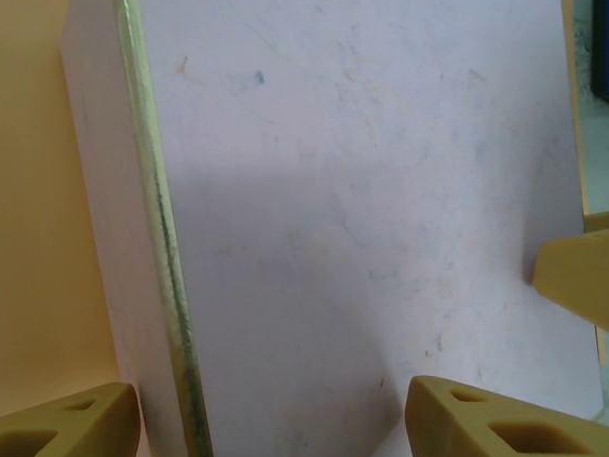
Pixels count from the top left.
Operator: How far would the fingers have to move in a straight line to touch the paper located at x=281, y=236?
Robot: 0.038 m
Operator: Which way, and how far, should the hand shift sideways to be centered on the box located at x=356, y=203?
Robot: Right by 0.019 m
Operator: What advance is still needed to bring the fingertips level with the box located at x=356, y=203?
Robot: 0.016 m
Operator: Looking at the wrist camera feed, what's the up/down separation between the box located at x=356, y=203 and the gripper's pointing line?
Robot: Up by 0.040 m
